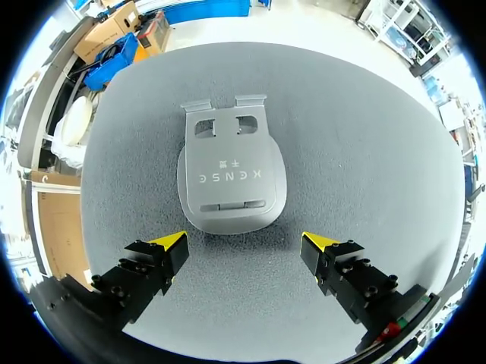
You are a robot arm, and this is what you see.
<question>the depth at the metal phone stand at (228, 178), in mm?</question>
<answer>Close to 103 millimetres.</answer>
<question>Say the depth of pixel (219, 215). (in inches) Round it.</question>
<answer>Depth: 4 inches.</answer>
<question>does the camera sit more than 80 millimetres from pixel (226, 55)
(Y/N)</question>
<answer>Y.</answer>
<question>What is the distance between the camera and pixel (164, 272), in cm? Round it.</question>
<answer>Roughly 7 centimetres from the viewpoint.</answer>
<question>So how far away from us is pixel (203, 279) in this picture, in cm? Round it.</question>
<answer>Maybe 11 centimetres.</answer>
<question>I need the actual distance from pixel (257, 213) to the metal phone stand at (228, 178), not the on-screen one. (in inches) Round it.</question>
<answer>Around 1 inch, point to point.</answer>
